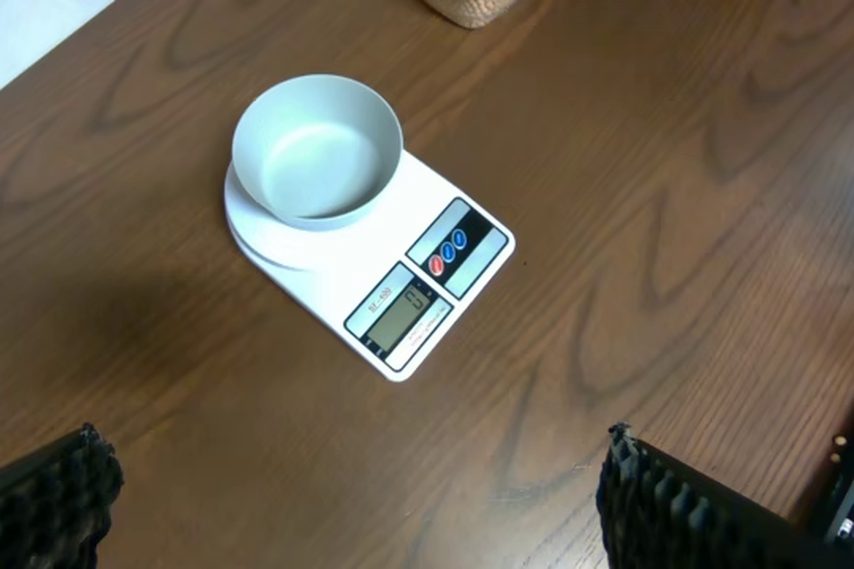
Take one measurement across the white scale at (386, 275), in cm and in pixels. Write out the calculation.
Physical size ≈ 15.1 cm
Opposite edges: (298, 299), (415, 158)
Size in pixels = √((415 − 298)² + (299 − 158)²) = 183 px
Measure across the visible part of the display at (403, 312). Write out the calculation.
Physical size ≈ 5.2 cm
Opposite edges: (376, 343), (421, 292)
Size in pixels = √((421 − 376)² + (343 − 292)²) = 68 px
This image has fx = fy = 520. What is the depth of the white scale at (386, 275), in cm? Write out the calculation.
Depth = focal length × physical size / size in pixels = 520 × 15.1 / 183 = 42.9 cm
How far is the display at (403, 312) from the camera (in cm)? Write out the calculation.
Depth = focal length × physical size / size in pixels = 520 × 5.2 / 68 = 39.8 cm
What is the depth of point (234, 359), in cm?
39.7
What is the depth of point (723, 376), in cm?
38.5
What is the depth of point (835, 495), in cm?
35.0
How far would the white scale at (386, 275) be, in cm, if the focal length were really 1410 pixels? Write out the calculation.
Depth = focal length × physical size / size in pixels = 1410 × 15.1 / 183 = 116.3 cm
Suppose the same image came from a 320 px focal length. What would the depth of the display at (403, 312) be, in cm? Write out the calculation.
Depth = focal length × physical size / size in pixels = 320 × 5.2 / 68 = 24.5 cm
